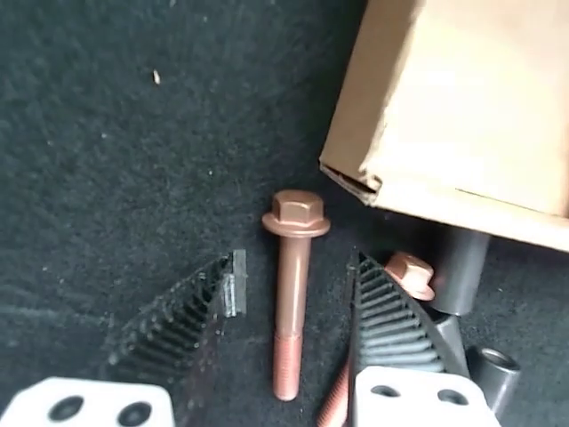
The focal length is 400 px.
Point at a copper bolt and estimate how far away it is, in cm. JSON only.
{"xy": [412, 273], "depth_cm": 12.2}
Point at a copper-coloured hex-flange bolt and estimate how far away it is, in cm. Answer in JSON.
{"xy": [297, 220], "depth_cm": 11.6}
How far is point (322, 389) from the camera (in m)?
0.143
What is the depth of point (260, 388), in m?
0.139
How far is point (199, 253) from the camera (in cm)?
12.4
